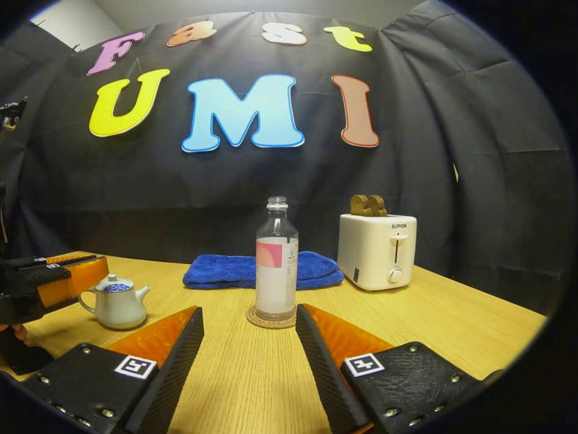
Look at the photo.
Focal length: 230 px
Is it more than 58 cm from the camera to the blue towel at column 233, row 272? Reply YES or NO.
NO
Depth estimate for the small white teapot at column 117, row 305, please.
20 cm
Let me check the distance from the white toaster at column 376, row 251 to the blue towel at column 233, row 272.
30 cm
Point column 104, row 203: more than 100 cm from the lens or not? Reply YES or NO.
NO
distance from camera to the white toaster at column 376, row 251?
40 cm
What distance is the round coaster at column 257, row 321 from the camera at?
29 cm
